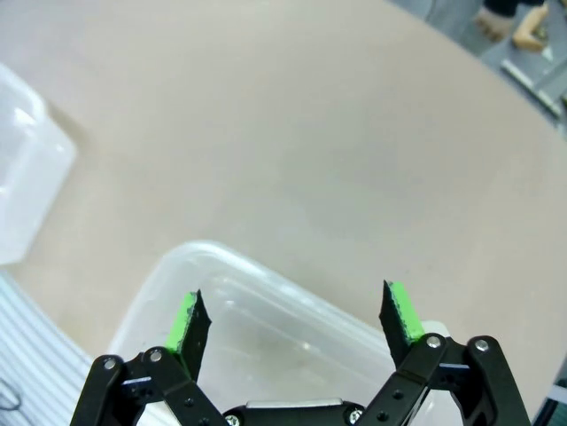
Question: Could you estimate how far the spot at pixel <132, 239> is from the camera? In cm, please.
Answer: 32.0

Question: Camera-to-spot at pixel <141, 323> range? In cm, please.
Answer: 30.8

Question: I want to know how far the spot at pixel <164, 71> is from the camera. In cm, please.
Answer: 34.8

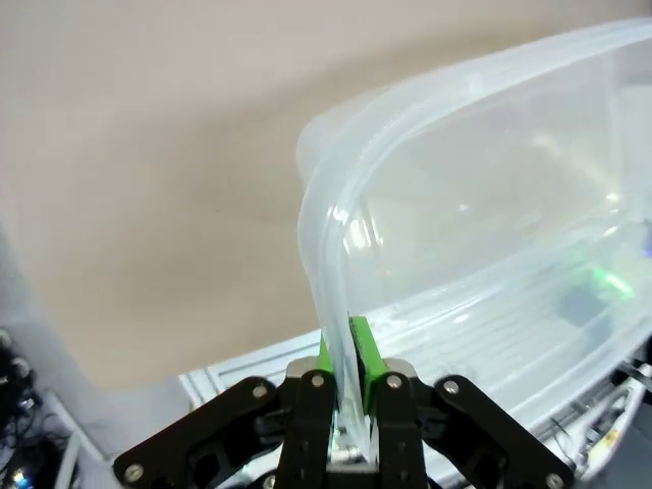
Question: Could you estimate how far the spot at pixel <292, 294> is from the camera? In cm, please.
Answer: 33.8

Question: Camera-to-spot at pixel <383, 41> range? In cm, please.
Answer: 27.3

Question: I want to know how far the spot at pixel <53, 227> is from the camera. In cm, please.
Answer: 25.9

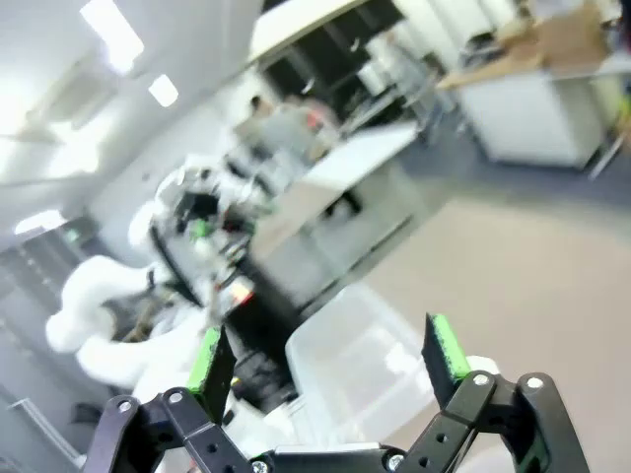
Question: Could you estimate how far the spot at pixel <615, 145> is from the camera? In cm, please.
Answer: 166.2

Question: Camera-to-spot at pixel <39, 451> range? In cm, please.
Answer: 176.6

Question: I want to know how far the spot at pixel <590, 337> is from the camera. In cm, please.
Answer: 38.0

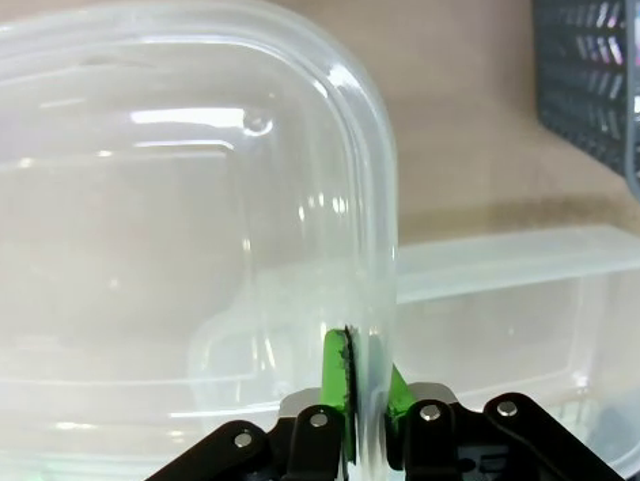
Question: Could you estimate how far the spot at pixel <578, 223> is from the camera? In cm, please.
Answer: 33.8

Question: Camera-to-spot at pixel <476, 74> range? In cm, please.
Answer: 29.6

Question: I want to know how far the spot at pixel <583, 409> is from the camera. In cm, please.
Answer: 39.7

